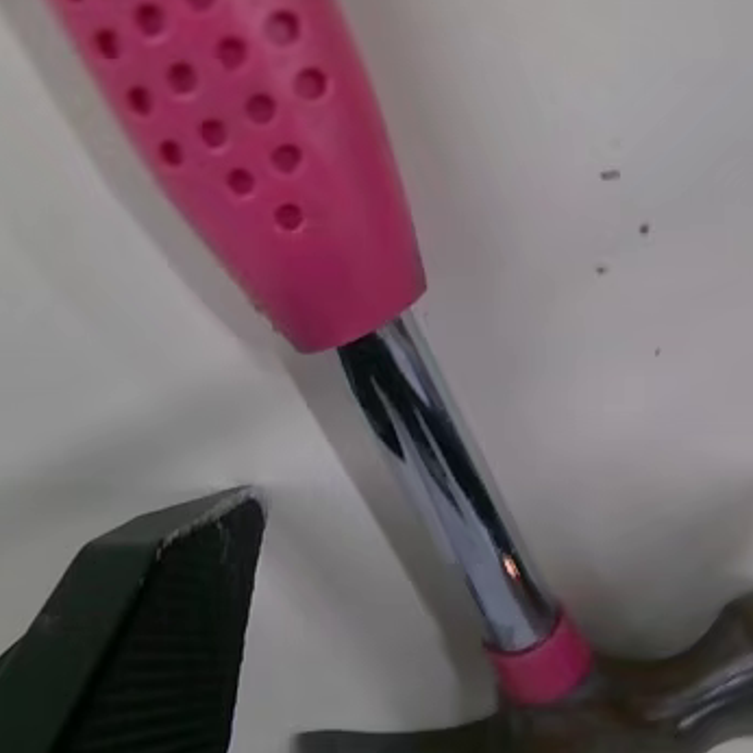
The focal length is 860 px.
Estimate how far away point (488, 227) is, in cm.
9.2
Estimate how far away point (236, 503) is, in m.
0.096
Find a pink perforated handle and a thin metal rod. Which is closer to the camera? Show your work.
Pink perforated handle: pixel (207, 27), depth ≈ 6.9 cm
Thin metal rod: pixel (401, 392), depth ≈ 9.2 cm
Depths: 6.9 < 9.2
Closer: pink perforated handle
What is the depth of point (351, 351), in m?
0.089
